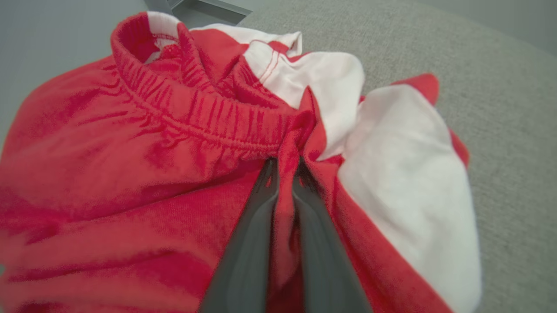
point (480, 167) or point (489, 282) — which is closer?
point (489, 282)

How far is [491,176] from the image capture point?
0.109 m

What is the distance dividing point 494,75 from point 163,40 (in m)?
0.232

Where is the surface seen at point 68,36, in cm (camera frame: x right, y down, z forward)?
(-36.7, -19.8, 34.9)

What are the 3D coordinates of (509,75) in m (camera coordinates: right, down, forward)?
(0.165, -0.052, 0.142)

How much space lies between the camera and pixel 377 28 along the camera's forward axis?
0.168 metres

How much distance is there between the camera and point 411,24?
0.558 ft

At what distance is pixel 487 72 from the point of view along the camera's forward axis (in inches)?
5.62

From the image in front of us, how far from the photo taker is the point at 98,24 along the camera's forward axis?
38.1cm

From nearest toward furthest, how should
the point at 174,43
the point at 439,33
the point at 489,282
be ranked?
the point at 489,282
the point at 174,43
the point at 439,33

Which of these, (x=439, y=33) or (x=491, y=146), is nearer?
(x=491, y=146)

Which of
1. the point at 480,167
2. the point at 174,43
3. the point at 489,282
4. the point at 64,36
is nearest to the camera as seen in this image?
the point at 489,282

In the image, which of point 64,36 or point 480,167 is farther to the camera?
point 64,36

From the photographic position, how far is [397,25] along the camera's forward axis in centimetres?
16.9

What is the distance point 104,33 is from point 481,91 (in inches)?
22.55

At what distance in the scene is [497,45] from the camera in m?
0.159

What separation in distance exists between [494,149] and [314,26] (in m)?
0.152

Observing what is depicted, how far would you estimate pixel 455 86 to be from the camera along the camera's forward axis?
0.447 ft

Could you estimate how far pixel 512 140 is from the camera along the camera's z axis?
11.8 cm

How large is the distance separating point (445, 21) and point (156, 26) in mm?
230

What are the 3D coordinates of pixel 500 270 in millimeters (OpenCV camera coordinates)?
(102, 56, 90)

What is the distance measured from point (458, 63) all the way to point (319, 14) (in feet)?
0.380
